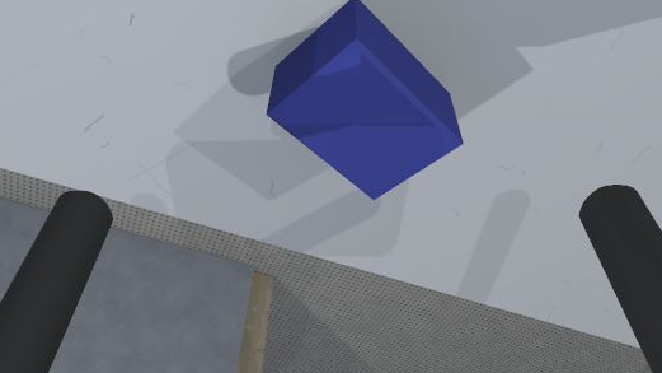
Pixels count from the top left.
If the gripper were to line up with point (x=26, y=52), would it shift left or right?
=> left
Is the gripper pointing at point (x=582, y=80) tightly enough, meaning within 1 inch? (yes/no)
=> No
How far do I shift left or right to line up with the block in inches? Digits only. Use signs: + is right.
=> 0.2
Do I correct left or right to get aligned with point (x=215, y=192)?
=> left
